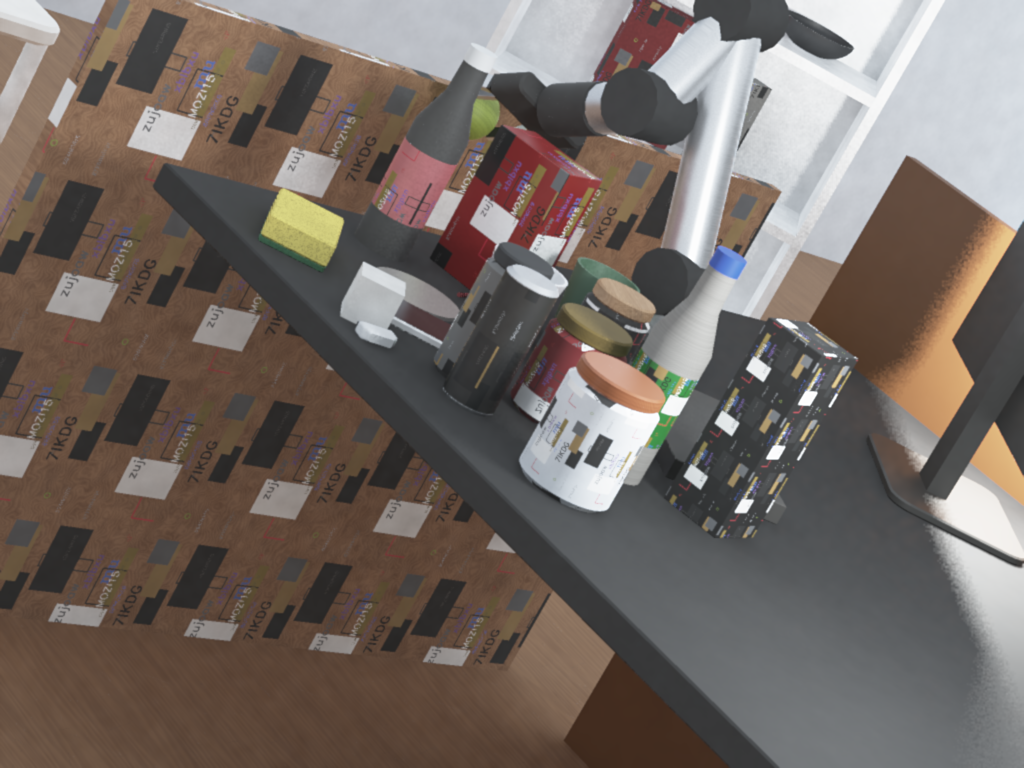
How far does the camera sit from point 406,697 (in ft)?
11.61

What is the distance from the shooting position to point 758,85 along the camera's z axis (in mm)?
4616

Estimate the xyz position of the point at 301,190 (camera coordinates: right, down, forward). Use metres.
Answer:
(-0.235, -0.216, 3.096)

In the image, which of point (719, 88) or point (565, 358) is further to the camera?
point (719, 88)

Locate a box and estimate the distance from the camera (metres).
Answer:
[760, 428], 2.510 metres

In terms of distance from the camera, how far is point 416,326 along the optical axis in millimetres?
2633

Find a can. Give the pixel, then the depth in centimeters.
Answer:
[500, 340], 248.1 centimeters

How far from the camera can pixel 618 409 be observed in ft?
7.80

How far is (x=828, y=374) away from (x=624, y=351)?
19.2cm

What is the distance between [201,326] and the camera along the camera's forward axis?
10.236 ft

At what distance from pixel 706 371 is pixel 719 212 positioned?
0.704 feet

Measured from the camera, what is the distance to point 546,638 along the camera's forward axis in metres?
3.96

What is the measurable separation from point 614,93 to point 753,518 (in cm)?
53.9

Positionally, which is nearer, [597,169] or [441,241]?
[441,241]

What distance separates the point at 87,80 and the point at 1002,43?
4871 mm

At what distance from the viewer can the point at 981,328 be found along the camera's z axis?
3198 mm

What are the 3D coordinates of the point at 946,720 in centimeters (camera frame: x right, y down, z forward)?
(37.6, 29.1, 239.8)

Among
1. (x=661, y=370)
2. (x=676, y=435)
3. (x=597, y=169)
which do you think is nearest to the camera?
(x=661, y=370)

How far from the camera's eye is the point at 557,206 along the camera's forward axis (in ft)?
9.27
